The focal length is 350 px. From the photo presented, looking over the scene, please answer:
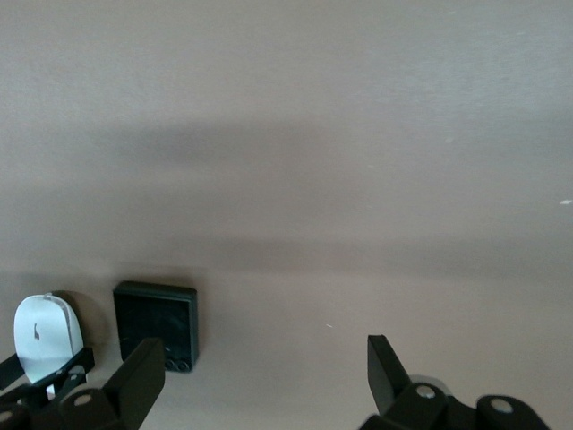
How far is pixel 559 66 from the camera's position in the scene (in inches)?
9.11

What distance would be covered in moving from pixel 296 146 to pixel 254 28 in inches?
3.47

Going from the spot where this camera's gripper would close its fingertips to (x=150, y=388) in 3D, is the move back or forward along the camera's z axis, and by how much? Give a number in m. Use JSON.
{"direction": "back", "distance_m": 0.029}

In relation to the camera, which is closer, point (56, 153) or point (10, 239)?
point (56, 153)

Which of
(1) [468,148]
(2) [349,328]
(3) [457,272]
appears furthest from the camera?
(2) [349,328]

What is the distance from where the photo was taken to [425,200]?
0.266 metres

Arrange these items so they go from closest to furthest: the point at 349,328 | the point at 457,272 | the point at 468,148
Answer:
the point at 468,148
the point at 457,272
the point at 349,328

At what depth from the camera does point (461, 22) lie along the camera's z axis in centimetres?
23.0

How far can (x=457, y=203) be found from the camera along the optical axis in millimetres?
265

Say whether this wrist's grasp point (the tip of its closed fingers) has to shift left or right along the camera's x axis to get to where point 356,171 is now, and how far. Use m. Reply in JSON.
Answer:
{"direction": "right", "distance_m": 0.063}

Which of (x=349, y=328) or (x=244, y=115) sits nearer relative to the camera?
(x=244, y=115)

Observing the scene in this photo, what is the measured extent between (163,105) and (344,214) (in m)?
0.165

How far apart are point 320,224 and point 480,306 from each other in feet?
0.494

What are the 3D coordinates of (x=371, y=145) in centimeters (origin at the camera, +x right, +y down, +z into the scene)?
(6.2, -5.3, 25.9)

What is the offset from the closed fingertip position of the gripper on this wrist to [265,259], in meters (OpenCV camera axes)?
(-0.009, -0.023, 0.132)

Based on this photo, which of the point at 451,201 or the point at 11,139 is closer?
the point at 451,201

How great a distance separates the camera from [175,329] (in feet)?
1.008

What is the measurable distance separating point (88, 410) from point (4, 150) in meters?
0.289

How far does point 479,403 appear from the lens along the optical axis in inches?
3.84

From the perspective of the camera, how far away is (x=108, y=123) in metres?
0.276

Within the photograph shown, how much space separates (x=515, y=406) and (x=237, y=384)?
0.292 meters

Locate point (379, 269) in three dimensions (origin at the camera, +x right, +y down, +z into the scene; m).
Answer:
(0.075, 0.044, 0.287)

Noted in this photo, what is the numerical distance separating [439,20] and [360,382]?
30.3cm

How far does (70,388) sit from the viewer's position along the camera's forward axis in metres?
0.302

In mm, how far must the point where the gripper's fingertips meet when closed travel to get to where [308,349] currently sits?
168

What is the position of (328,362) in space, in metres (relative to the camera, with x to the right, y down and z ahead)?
(0.036, 0.135, 0.319)

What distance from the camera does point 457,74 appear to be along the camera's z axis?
0.785ft
